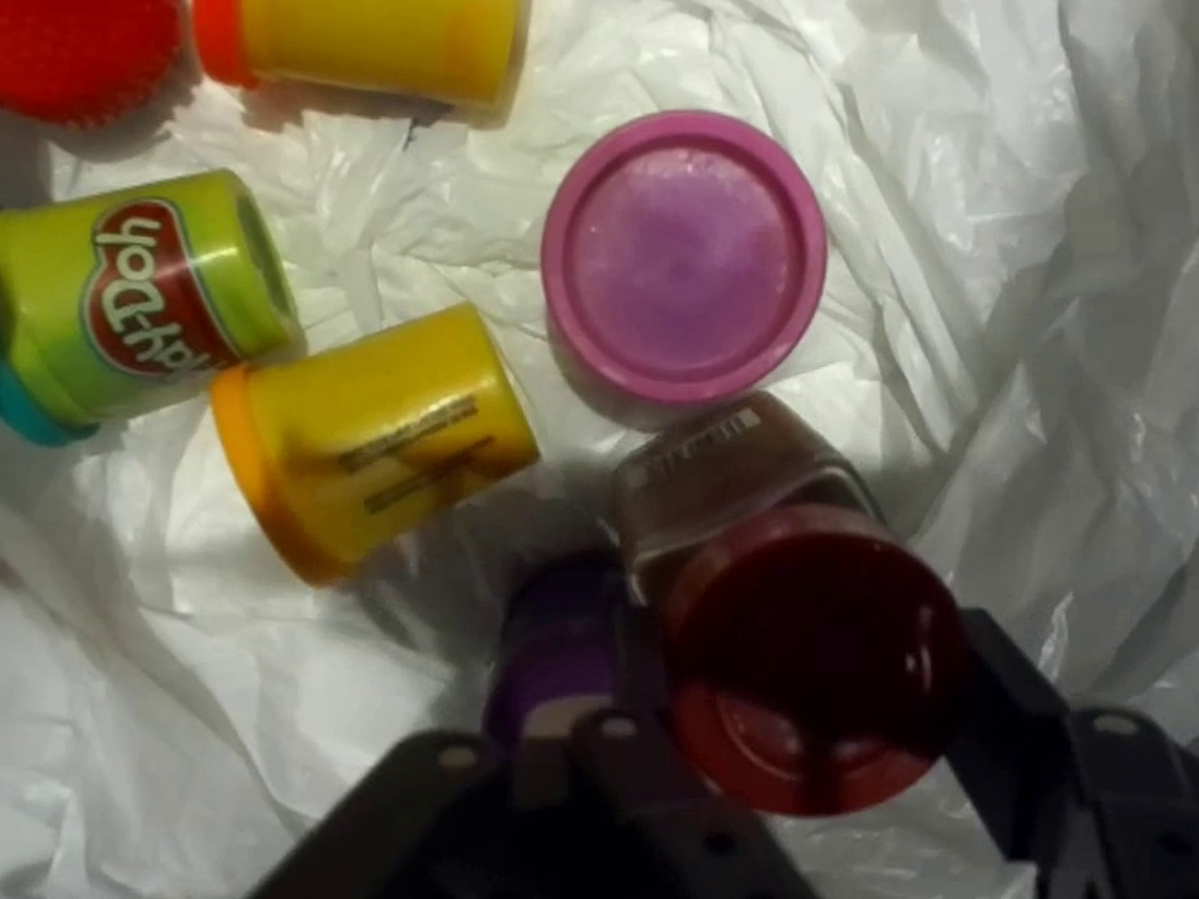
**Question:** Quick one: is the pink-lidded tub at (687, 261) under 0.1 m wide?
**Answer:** yes

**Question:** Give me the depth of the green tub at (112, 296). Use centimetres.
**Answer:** I'd estimate 20.5 cm.

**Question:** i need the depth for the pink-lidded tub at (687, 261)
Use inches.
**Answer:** 7.6 in from the camera.

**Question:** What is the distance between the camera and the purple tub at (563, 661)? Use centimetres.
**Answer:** That's 21.2 cm.

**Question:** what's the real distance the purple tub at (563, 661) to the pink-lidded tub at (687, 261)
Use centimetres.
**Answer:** Around 8.1 cm, point to point.

